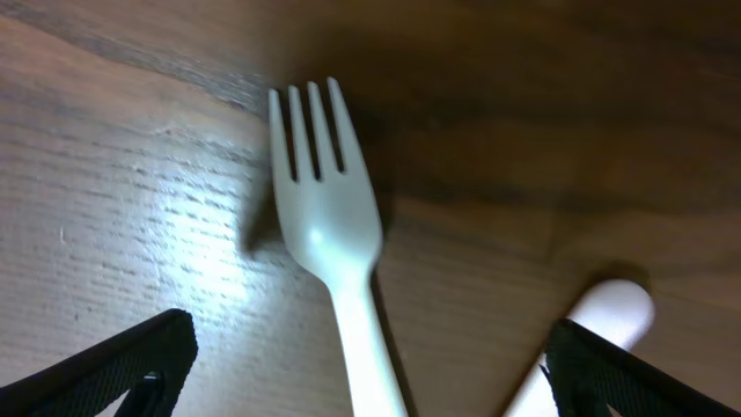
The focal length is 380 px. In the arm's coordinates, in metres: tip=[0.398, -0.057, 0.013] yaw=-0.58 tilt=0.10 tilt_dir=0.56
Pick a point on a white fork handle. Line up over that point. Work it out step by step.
White fork handle: at (374, 386)
Where the gripper would land: (364, 300)
Gap right in the picture ~ 0.004 m
Gap up in the picture ~ -0.035 m
Picture right, in the arm's axes = (cos(yaw), sin(yaw)) = (cos(-0.58), sin(-0.58)) = (0.836, -0.548)
Picture up, in the arm's axes = (-sin(yaw), cos(yaw)) = (0.548, 0.836)
Move = gap right * picture right + gap up * picture up = 0.004 * (0.836, -0.548) + (-0.035) * (0.548, 0.836) = (-0.016, -0.031) m
Goal = tip + move = (0.398, -0.057) + (-0.016, -0.031) = (0.382, -0.088) m
Distance to move = sqrt((-0.016)**2 + (-0.031)**2) = 0.035 m
Lined up already (within 0.02 m)? 0.035 >= 0.02, so no
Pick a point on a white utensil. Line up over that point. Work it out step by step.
White utensil: at (614, 311)
Where the gripper would land: (364, 300)
Gap right in the picture ~ 0.079 m
Gap up in the picture ~ -0.006 m
Picture right, in the arm's axes = (cos(yaw), sin(yaw)) = (cos(-0.58), sin(-0.58)) = (0.836, -0.548)
Picture up, in the arm's axes = (-sin(yaw), cos(yaw)) = (0.548, 0.836)
Move = gap right * picture right + gap up * picture up = 0.079 * (0.836, -0.548) + (-0.006) * (0.548, 0.836) = (0.063, -0.048) m
Goal = tip + move = (0.398, -0.057) + (0.063, -0.048) = (0.461, -0.105) m
Distance to move = sqrt(0.063**2 + (-0.048)**2) = 0.079 m
Lined up already (within 0.02 m)? 0.079 >= 0.02, so no
